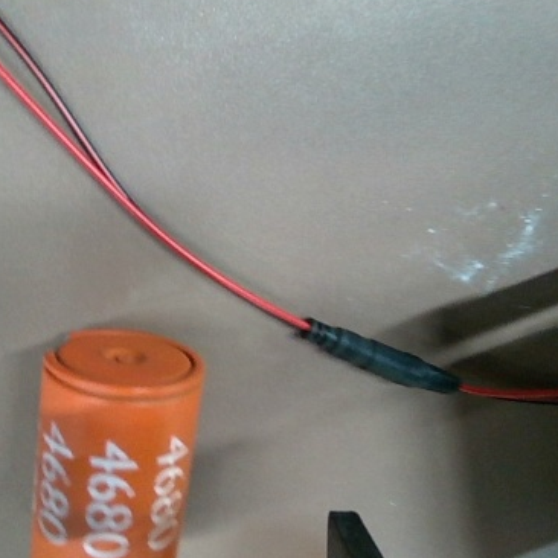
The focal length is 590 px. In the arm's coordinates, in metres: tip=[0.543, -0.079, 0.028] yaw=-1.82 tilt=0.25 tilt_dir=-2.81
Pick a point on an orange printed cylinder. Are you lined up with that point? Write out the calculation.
Orange printed cylinder: pixel (110, 488)
Going straight down, the gripper lands at: (156, 527)
Offset right in the image ≈ -0.012 m
Offset up in the image ≈ 0.016 m
Image right, in the arm's axes = (cos(yaw), sin(yaw)) = (cos(-1.82), sin(-1.82)) = (-0.247, -0.969)
Image up, in the arm's axes = (-sin(yaw), cos(yaw)) = (0.969, -0.247)
Move = offset right · image right + offset up · image up = -0.012 · (-0.247, -0.969) + 0.016 · (0.969, -0.247) = (0.018, 0.008) m
Goal = tip + move = (0.543, -0.079) + (0.018, 0.008) = (0.561, -0.071) m
Length of the move = √(0.018² + 0.008²) = 0.01970 m
Lined up (within 0.02 m)? 0.01970 < 0.02, so yes
